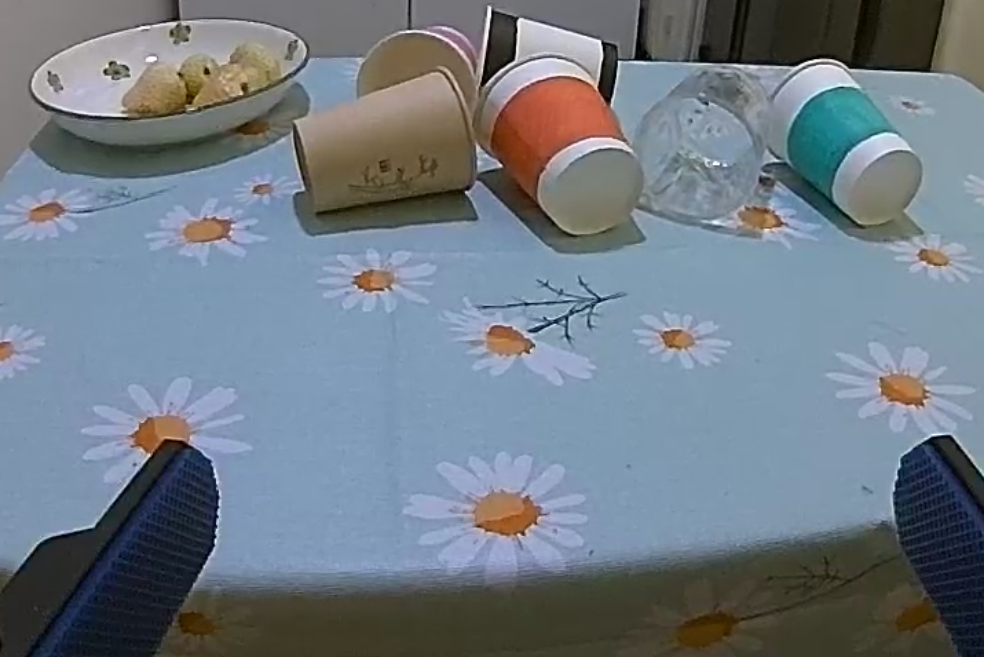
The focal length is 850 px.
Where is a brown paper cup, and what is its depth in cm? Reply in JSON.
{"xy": [383, 163], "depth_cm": 43.4}
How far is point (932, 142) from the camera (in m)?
0.616
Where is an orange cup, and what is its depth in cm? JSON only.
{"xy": [559, 146], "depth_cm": 43.3}
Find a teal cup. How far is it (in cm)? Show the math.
Position in the image: (844, 142)
Edges: (806, 184), (879, 107)
Size in pixels = sqrt((879 - 806)^2 + (184 - 107)^2) = 106 px
Actual size: about 6.4 cm
Depth = focal length * actual size / size in pixels = 850 * 6.4 / 106 = 51.3 cm
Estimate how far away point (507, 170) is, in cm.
51.4
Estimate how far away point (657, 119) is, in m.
0.520
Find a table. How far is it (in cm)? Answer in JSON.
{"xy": [421, 394], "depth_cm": 33.0}
